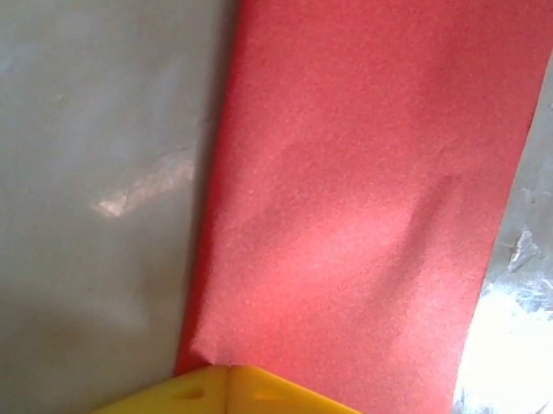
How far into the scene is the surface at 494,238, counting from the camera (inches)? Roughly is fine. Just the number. 6
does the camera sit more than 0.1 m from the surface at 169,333 Nope.
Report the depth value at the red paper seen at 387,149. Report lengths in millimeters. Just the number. 101
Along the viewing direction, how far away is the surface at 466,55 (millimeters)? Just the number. 108
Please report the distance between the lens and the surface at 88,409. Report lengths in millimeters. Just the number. 75
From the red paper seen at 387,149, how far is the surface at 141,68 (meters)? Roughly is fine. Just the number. 0.05
